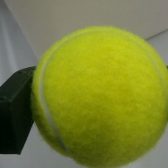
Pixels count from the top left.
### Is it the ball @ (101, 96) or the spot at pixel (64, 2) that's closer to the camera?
the ball @ (101, 96)

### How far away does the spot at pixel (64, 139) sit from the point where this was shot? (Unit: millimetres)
76 mm

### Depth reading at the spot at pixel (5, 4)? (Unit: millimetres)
326 mm

